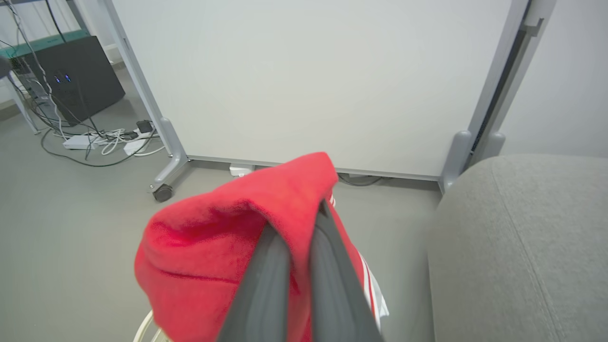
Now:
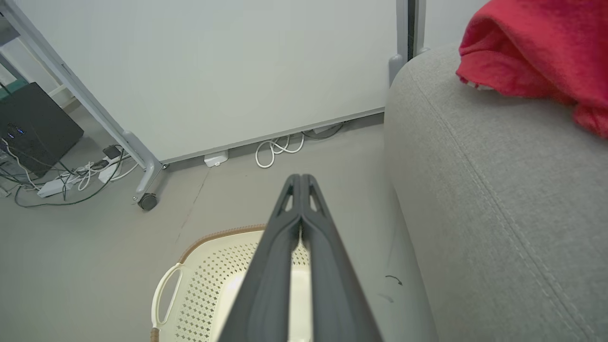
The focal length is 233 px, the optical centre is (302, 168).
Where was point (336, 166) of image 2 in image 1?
[363, 223]
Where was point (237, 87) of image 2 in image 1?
[287, 112]
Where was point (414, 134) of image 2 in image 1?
[489, 266]
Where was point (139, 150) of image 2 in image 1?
[171, 139]
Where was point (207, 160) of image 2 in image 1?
[232, 169]
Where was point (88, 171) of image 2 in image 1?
[116, 138]
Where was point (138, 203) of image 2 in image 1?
[153, 193]
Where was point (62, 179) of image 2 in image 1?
[90, 138]
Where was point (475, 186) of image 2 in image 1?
out of view
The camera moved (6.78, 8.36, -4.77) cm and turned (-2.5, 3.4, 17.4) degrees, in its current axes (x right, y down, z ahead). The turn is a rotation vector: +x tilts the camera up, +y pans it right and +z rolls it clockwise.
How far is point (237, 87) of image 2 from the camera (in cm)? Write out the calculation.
Match in image 1: (287, 112)
Lens distortion: small
With the camera's turn undone = (287, 112) rotated by (2.5, -3.4, -17.4) degrees = (255, 110)
Disparity in y = 110 - 87 = 23 px
Pixels from centre = 110 - 168 = -58 px
Depth = (focal length * move down - pixels from centre * move ahead) / disparity = (233 * 8.36 - (-58) * (-4.77)) / 23 = (1947.88 - 276.66) / 23 = 1671.22 / 23 = 72.7 cm
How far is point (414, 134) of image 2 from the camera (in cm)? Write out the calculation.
Match in image 1: (489, 266)
Lens distortion: too large to triangulate
Estimated depth ~ 32.7 cm
